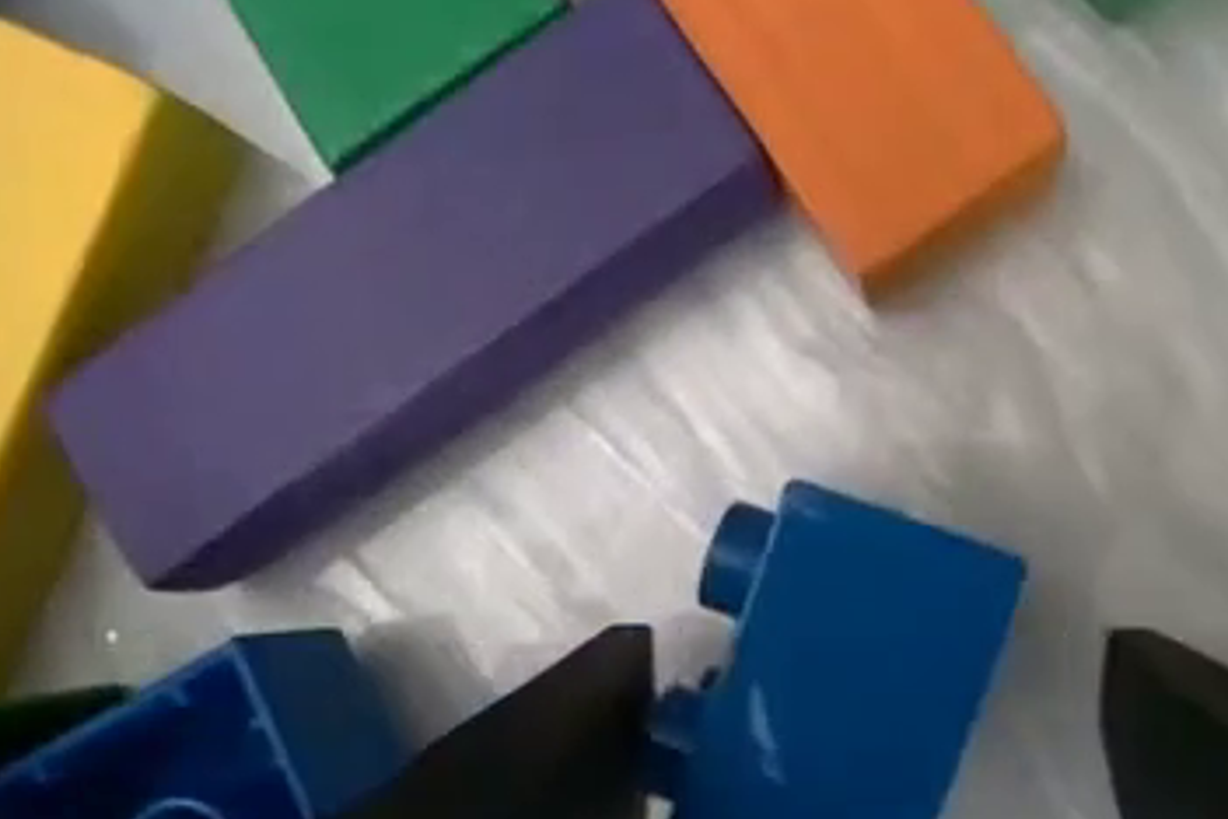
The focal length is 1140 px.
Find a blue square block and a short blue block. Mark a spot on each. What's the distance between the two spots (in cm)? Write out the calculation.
Blue square block: at (180, 792), depth ~ 10.6 cm
Short blue block: at (809, 747), depth ~ 9.2 cm
Gap across the image ~ 5.9 cm
Depth gap = 10.6 - 9.2 = 1.4 cm
Total distance = sqrt(gap across the image**2 + depth gap**2) = sqrt(5.9**2 + 1.4**2) = 6.1 cm
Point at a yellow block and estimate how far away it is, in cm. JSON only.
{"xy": [61, 187], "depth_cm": 11.7}
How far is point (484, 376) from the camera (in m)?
0.11
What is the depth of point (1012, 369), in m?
0.12
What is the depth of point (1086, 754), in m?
0.12
